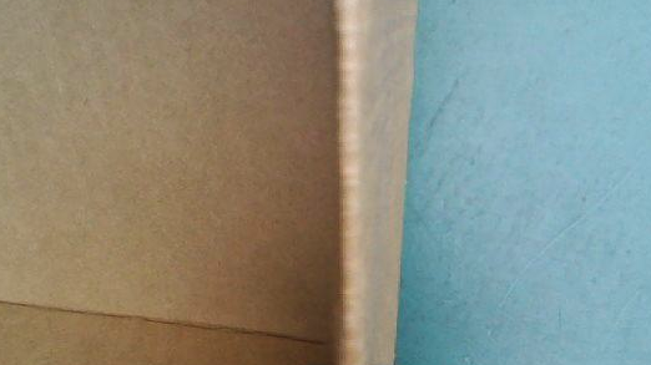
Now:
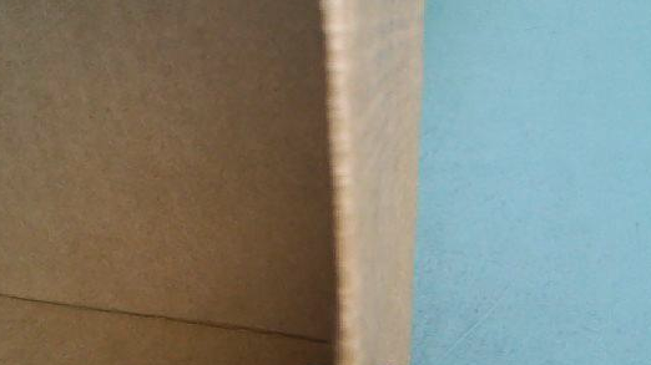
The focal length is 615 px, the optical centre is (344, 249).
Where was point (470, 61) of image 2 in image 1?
out of view
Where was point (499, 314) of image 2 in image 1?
[614, 204]
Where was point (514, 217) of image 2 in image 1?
[646, 72]
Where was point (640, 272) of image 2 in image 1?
out of view
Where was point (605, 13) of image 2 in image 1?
out of view
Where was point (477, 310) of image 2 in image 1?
[584, 199]
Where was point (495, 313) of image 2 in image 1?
[609, 202]
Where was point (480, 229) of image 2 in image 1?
[597, 89]
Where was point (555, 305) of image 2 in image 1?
out of view
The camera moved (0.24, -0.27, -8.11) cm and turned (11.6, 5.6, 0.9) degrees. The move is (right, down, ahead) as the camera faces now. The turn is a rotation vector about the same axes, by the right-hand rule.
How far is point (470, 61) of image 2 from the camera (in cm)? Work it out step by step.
Match in image 1: out of view, so can't triangulate
Depth by eye ~ 42.5 cm
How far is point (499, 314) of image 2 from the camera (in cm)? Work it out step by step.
Match in image 1: (614, 204)
Lens distortion: small
With the camera's turn undone = (614, 204) rotated by (-11.6, -5.6, -0.9) degrees = (546, 325)
Parallax in x = 546 - 499 = 47 px
Pixels from centre = 546 - 344 = 202 px
Depth = (focal length * move right - pixels from centre * move ahead) / parallax = (615 * 0.24 - 202 * (-8.11)) / 47 = (147.6 - (-1638.22)) / 47 = 1785.82 / 47 = 38.0 cm
